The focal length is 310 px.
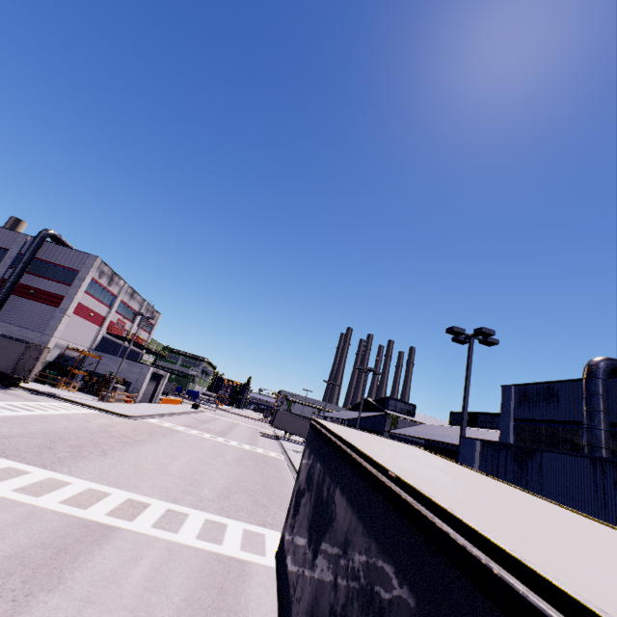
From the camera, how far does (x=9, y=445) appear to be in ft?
41.6

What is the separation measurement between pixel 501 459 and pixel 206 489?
12.6 meters

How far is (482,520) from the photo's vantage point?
74.5 inches

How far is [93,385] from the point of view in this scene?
1478 inches

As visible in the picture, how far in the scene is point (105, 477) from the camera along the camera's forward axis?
12.2m

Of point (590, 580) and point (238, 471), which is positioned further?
point (238, 471)

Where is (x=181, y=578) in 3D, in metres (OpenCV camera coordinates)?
(-2.99, 6.38, 7.28)

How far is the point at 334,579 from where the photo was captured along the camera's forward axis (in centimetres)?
312

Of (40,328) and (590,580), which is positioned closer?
(590,580)

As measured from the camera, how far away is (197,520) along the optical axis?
10758mm

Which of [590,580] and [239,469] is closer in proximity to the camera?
[590,580]

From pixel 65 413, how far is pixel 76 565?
2037 cm

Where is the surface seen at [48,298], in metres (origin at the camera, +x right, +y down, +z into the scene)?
(-28.90, -1.13, 34.31)

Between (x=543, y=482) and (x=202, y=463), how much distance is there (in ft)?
57.5

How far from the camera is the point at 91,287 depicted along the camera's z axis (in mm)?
37250

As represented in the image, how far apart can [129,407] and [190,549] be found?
3078cm

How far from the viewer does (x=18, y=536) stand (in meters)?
7.11

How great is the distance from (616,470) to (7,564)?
541 inches

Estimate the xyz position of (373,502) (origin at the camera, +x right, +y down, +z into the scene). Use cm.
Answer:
(58, 175, 277)

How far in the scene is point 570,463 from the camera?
8766 millimetres

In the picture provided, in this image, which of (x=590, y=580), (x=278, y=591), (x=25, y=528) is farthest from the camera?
(x=25, y=528)

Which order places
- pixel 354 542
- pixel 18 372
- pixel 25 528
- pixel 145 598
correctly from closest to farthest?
pixel 354 542, pixel 145 598, pixel 25 528, pixel 18 372

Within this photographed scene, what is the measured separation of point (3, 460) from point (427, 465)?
14.7 m
